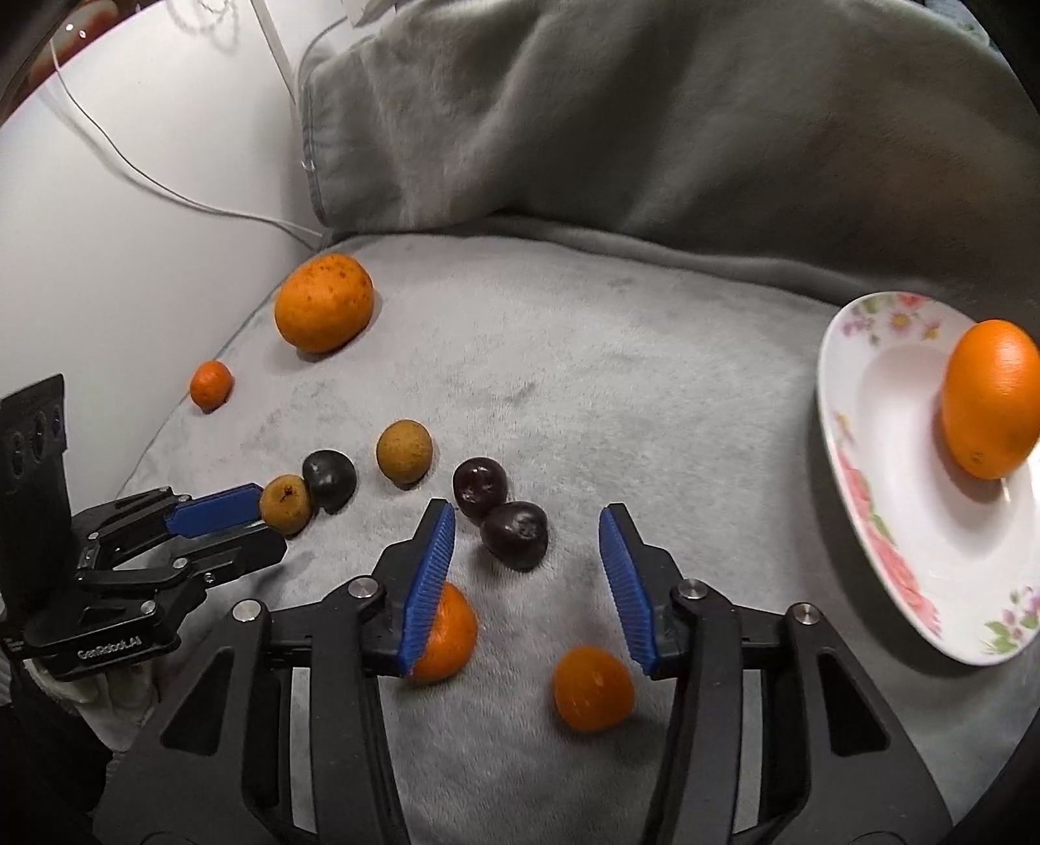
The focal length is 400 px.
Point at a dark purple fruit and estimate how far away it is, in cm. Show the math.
Position in the image: (514, 532)
Opposite edges: (494, 509), (543, 557)
Size in the image = √((543 - 494)² + (557 - 509)²) = 69 px
Real size ≈ 2.3 cm
Distance from the camera = focal length · real size / size in the image = 400 · 2.3 / 69 = 13.3 cm
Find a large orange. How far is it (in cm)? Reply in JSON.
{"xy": [453, 635], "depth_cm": 10.7}
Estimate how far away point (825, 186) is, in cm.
13.4
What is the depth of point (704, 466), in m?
0.14
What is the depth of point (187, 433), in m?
0.24
